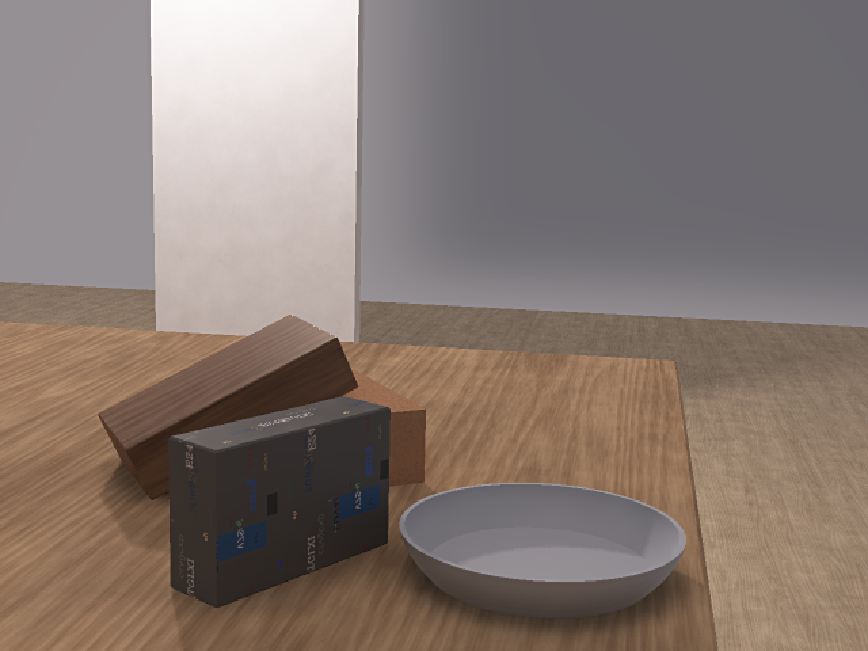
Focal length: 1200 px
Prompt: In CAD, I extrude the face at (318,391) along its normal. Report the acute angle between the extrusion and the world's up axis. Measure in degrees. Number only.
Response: 90

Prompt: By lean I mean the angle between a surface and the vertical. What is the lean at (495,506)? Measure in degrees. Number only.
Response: 32

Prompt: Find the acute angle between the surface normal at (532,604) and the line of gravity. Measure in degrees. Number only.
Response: 54

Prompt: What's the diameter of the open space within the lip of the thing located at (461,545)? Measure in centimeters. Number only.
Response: 10

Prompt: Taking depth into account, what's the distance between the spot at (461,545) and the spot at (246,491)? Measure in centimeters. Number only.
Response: 10

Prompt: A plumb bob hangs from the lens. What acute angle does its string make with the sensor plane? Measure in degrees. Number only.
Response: 10

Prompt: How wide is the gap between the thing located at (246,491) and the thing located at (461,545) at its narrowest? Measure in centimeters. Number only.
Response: 1

